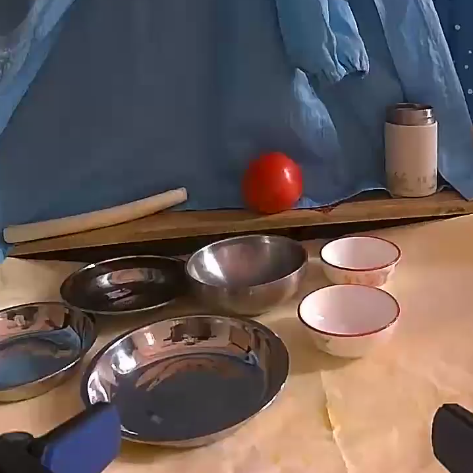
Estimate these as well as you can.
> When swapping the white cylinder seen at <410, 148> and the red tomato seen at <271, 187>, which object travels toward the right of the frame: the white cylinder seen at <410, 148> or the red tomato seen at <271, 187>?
the red tomato
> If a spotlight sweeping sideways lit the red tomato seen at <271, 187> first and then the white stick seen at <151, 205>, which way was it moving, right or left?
left
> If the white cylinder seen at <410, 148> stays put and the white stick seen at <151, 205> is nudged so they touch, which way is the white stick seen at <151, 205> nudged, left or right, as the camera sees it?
right
